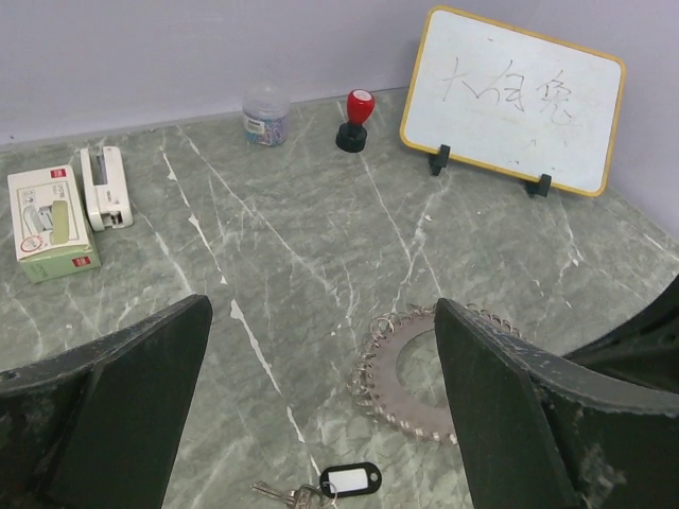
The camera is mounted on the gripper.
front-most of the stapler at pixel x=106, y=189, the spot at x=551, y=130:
stapler at pixel x=106, y=189
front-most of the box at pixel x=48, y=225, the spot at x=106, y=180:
box at pixel x=48, y=225
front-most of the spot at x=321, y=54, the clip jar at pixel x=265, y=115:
clip jar at pixel x=265, y=115
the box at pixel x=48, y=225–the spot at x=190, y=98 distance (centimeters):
27
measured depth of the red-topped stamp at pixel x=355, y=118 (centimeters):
53
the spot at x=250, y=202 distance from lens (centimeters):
47
